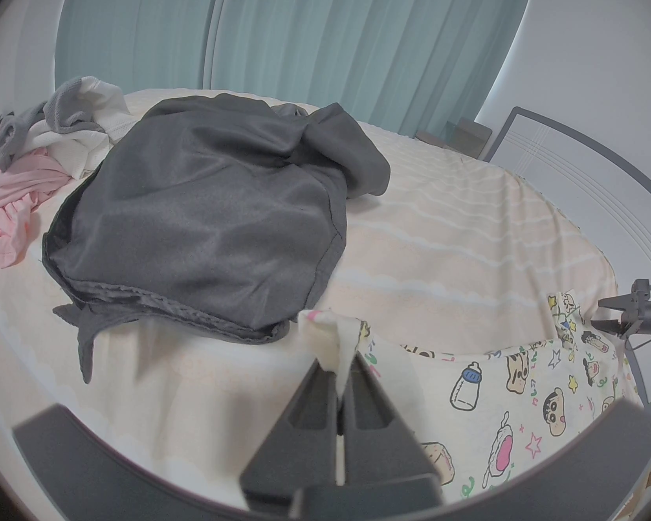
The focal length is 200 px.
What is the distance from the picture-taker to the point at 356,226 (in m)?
0.219

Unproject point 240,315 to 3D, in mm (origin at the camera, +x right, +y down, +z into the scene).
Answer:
(-34, 22, 77)

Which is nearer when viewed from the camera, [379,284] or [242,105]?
[379,284]

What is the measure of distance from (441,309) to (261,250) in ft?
0.536

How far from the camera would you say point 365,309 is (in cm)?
15.0

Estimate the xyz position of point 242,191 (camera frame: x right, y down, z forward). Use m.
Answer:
(-0.039, -0.031, 0.088)

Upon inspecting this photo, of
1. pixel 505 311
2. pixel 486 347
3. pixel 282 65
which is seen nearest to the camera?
pixel 486 347

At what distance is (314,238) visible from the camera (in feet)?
0.383

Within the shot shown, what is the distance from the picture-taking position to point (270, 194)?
0.348 feet

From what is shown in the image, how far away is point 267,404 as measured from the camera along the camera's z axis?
0.305 ft

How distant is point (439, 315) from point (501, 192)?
54.1 centimetres

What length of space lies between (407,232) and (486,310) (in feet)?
0.426

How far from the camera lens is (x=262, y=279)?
8.1 centimetres

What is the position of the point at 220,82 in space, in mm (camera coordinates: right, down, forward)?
(-629, -1005, 839)

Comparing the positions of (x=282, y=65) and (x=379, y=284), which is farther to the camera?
(x=282, y=65)

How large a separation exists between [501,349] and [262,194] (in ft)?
0.738

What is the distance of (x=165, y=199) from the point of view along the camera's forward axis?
7.1 centimetres

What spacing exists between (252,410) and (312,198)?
0.129 metres

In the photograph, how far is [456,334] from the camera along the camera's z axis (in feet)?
0.493

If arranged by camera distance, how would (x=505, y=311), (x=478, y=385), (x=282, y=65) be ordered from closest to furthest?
(x=478, y=385), (x=505, y=311), (x=282, y=65)

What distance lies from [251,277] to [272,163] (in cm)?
8.8

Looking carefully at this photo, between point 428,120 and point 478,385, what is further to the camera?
point 428,120

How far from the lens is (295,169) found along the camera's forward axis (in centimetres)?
13.5
